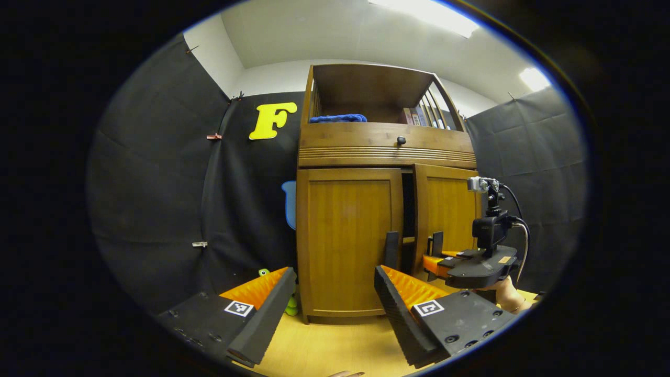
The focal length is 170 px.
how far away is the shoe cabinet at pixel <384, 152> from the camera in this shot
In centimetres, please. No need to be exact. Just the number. 46
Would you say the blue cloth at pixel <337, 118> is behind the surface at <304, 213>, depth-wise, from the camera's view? Yes
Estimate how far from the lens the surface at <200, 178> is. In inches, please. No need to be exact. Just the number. 32
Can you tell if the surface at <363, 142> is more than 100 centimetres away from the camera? No
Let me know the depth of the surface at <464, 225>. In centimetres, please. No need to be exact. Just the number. 38
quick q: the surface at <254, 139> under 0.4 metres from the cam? No
